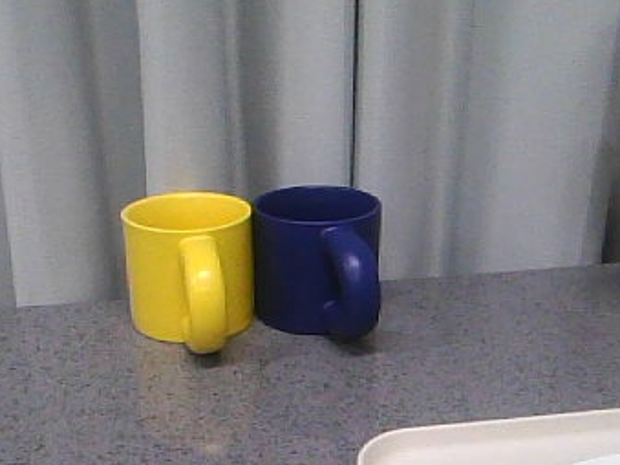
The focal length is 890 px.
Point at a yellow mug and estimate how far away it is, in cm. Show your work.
Position in the image: (189, 251)
Edge pixels: (127, 275), (251, 270)
Size in the image = √((251 − 127)² + (275 − 270)²) = 124 px
True size ≈ 8.4 cm
Distance = focal length × true size / size in the image = 890 × 8.4 / 124 = 60.3 cm
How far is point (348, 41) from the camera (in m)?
0.622
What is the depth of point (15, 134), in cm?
62.0
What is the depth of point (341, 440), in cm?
49.1
